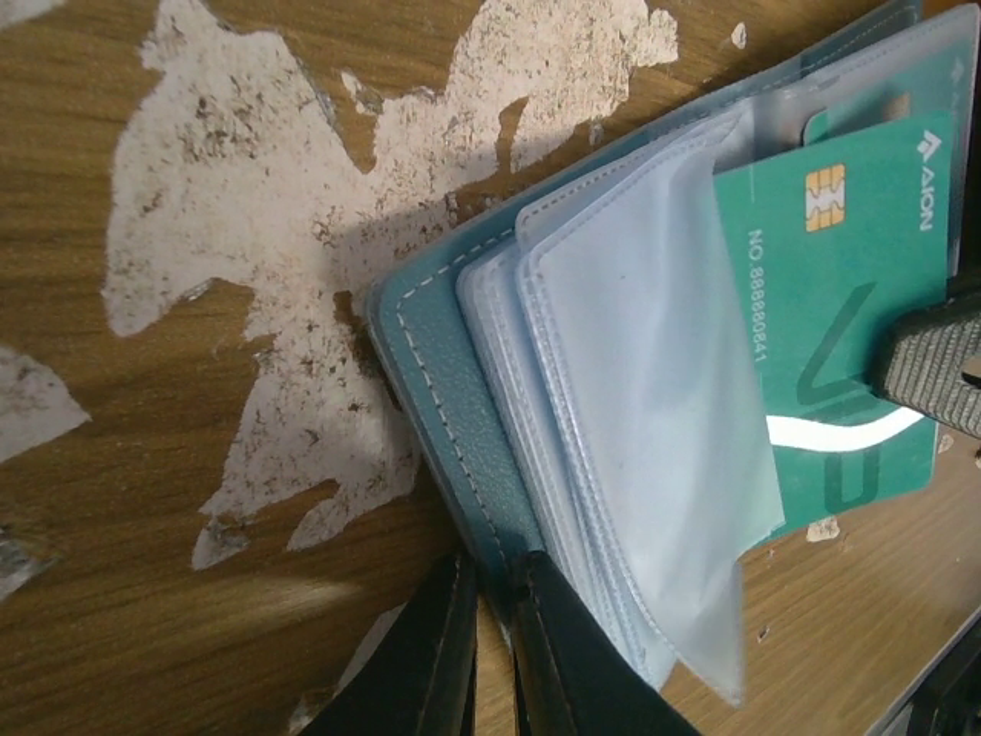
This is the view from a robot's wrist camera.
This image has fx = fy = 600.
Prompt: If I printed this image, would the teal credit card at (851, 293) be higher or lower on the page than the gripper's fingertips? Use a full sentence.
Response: In the image, the teal credit card at (851, 293) appears higher than the gripper's fingertips.

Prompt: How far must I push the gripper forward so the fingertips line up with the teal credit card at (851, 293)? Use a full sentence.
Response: The forward distance from the fingertips along the approach axis to the teal credit card at (851, 293) is 0.044 m.

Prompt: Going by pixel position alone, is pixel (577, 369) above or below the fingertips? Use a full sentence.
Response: Pixel (577, 369) appears above the fingertips in the photo.

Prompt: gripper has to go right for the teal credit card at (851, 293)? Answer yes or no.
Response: yes

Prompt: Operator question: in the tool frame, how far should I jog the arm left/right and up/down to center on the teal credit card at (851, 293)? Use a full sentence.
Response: In the end effector's frame, pointing the fingers straight at the teal credit card at (851, 293) calls for a shift of 0.072 m right and 0.035 m up.

